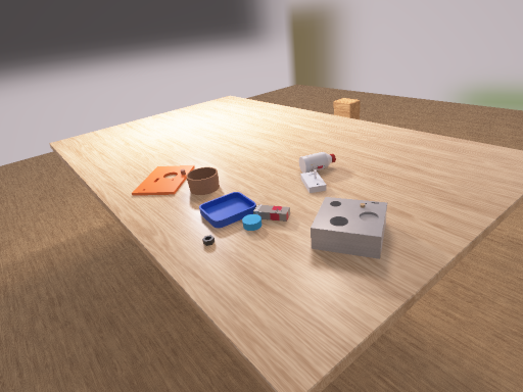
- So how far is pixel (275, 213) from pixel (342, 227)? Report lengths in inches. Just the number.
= 8.3
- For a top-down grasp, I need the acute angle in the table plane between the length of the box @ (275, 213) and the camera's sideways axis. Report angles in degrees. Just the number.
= 19
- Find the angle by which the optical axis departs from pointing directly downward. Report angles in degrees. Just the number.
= 62
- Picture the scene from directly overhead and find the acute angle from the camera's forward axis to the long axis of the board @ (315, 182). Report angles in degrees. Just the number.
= 5
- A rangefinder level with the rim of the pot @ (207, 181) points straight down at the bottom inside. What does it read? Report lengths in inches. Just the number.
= 1.8
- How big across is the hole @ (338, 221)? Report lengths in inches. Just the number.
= 1.7
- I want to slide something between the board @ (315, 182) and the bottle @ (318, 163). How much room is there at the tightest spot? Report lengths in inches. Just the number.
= 0.6
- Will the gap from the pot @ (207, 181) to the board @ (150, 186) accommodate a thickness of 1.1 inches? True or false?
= True
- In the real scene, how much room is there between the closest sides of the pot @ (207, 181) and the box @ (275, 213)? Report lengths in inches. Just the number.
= 8.2
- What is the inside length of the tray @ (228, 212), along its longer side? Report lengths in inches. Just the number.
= 5.0
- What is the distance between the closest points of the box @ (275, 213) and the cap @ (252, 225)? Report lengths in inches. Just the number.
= 0.4
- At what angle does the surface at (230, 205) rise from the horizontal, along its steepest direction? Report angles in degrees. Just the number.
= 1
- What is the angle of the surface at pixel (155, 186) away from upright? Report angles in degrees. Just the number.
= 89
